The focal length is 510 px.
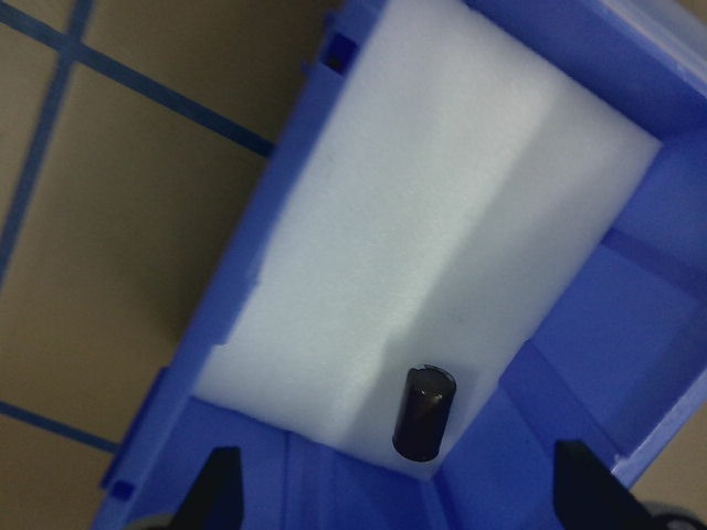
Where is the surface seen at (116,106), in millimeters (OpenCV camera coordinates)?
(-142, -90, 296)

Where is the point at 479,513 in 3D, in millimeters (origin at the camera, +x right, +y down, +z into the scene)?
(78, 165, 333)

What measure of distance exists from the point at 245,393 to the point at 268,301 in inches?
2.74

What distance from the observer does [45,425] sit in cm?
35.7

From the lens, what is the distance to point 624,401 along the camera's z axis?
10.65 inches

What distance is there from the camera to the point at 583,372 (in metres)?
0.30

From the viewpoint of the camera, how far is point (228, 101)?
298 mm

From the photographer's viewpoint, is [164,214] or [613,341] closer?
[613,341]

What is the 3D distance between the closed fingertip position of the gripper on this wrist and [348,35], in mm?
149

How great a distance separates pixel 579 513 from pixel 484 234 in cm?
21.5

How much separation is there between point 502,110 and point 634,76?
0.229 ft

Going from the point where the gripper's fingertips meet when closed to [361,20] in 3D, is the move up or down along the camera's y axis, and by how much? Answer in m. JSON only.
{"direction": "up", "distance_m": 0.149}

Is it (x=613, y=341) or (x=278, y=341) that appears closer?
(x=613, y=341)

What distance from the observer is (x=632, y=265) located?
0.988 feet

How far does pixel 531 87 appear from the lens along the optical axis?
298mm

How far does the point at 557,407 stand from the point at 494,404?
0.06 metres

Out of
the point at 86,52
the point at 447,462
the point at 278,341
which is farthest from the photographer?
the point at 447,462

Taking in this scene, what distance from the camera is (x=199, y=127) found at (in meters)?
0.30

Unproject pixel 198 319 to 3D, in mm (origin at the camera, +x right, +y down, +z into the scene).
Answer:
(-71, 25, 223)

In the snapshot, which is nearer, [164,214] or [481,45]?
[481,45]

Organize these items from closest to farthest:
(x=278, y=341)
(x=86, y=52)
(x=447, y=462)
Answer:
(x=86, y=52) < (x=278, y=341) < (x=447, y=462)

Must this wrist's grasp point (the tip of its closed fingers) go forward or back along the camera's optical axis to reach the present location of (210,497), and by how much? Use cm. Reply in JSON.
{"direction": "back", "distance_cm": 4.3}

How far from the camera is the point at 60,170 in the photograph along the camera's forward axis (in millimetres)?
305

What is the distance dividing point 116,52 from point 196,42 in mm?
45

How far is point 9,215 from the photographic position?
1.016 feet

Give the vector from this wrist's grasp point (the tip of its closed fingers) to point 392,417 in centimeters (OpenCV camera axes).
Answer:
(1.2, 5.2, 20.5)

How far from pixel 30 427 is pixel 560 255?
1.256 feet
